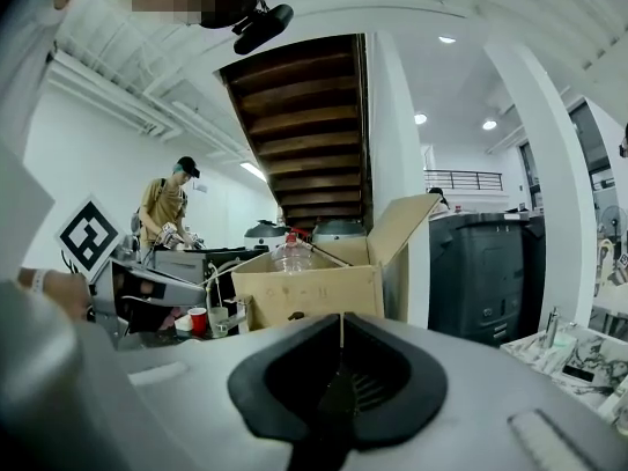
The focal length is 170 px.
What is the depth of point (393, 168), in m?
0.933
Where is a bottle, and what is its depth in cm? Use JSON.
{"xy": [289, 258], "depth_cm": 87.8}
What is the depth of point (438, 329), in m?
0.786
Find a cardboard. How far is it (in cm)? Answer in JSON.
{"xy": [329, 289], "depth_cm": 49.8}
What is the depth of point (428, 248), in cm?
69.1
